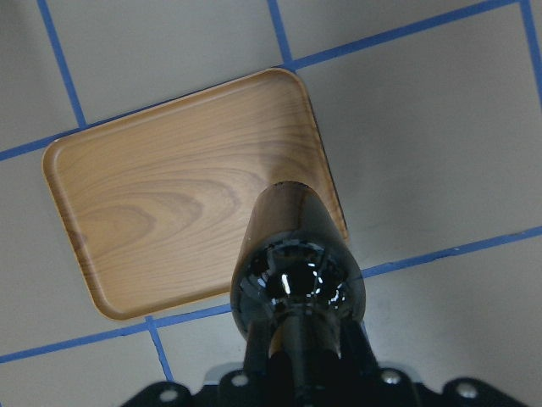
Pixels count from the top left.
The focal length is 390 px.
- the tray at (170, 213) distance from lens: 18 inches
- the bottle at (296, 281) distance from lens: 7 inches
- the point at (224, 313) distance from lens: 18 inches
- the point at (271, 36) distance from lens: 16 inches
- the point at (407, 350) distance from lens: 18 inches
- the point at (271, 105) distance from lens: 17 inches
